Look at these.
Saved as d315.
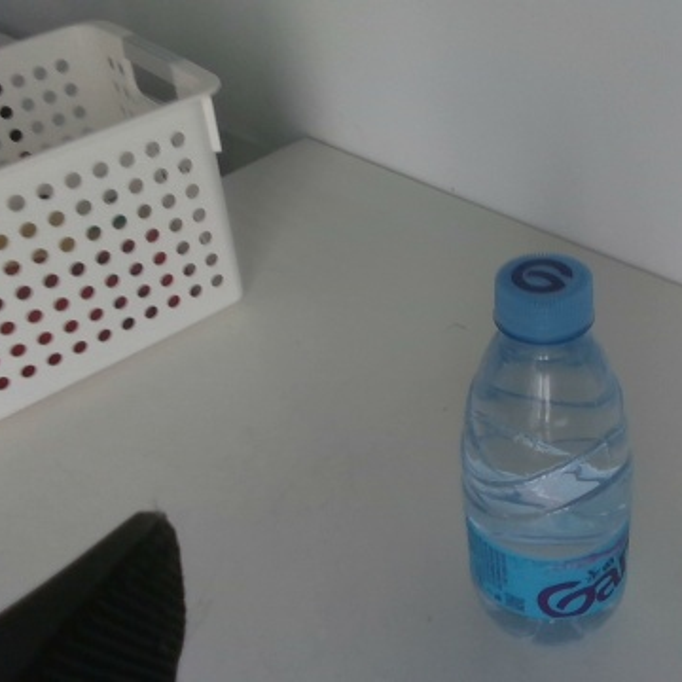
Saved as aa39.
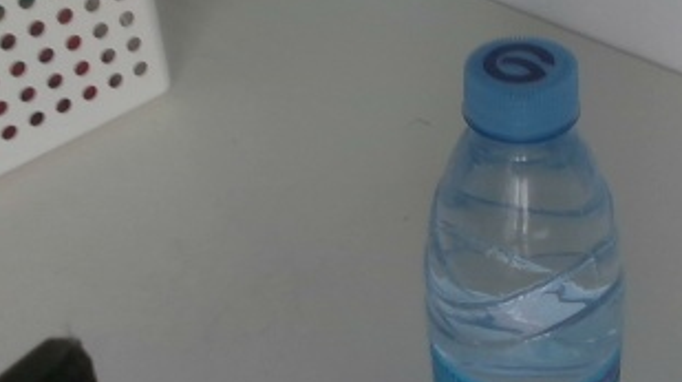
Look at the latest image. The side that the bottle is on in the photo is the right.
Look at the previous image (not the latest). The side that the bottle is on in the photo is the right.
